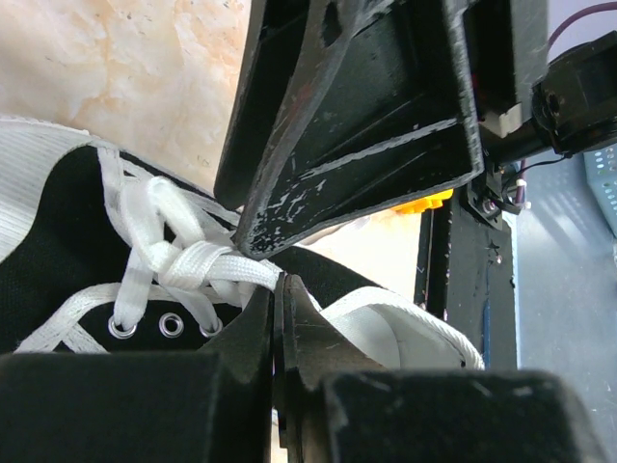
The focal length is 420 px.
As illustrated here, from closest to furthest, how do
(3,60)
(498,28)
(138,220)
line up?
(498,28) → (138,220) → (3,60)

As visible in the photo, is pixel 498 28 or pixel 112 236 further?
pixel 112 236

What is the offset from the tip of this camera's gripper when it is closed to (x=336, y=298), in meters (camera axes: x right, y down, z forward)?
(0.021, 0.008, 0.023)

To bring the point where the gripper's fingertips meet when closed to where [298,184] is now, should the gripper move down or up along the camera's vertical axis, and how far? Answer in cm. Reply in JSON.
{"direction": "up", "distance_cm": 3.4}

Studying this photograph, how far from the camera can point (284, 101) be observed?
114 millimetres

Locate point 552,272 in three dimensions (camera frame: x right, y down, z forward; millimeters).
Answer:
(305, 51, 539)

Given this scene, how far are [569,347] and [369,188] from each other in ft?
1.640

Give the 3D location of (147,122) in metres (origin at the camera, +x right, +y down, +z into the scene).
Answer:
(-0.081, -0.055, 0.204)

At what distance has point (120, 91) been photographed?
0.198m

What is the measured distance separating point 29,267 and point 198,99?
140mm

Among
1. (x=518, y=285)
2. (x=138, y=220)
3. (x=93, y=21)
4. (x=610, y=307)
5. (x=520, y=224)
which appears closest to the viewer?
(x=138, y=220)

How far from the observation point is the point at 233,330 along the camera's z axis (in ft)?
0.304

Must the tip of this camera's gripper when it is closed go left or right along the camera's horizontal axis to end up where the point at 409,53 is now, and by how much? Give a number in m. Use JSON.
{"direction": "right", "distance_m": 0.037}

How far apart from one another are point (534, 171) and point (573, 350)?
0.782ft

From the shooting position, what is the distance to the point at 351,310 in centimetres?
17.4

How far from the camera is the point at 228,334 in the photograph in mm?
90

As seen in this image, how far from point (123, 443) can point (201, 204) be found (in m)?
0.139

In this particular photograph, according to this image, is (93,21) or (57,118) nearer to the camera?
(57,118)

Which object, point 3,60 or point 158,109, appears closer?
point 3,60

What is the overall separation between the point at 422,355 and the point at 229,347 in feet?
0.479

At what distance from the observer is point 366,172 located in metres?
0.135

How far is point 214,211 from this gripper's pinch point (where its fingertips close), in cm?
4.2

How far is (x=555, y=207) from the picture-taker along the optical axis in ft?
2.009

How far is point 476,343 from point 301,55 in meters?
0.331

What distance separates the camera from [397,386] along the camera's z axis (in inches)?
1.30

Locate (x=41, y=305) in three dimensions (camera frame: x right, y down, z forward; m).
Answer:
(-0.080, 0.022, 0.119)

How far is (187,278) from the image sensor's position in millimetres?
126
